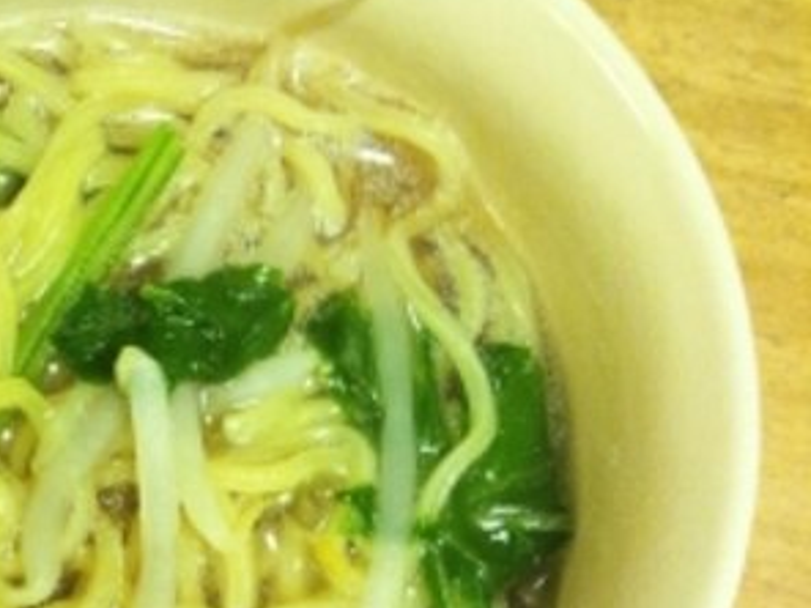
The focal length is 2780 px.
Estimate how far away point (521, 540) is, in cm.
30.9
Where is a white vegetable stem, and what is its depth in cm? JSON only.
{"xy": [387, 521], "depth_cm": 30.7}
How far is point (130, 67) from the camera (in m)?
0.323
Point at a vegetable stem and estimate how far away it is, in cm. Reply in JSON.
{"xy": [100, 245], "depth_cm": 31.2}
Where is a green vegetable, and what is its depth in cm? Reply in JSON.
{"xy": [483, 497], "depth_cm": 30.9}
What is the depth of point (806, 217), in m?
0.342
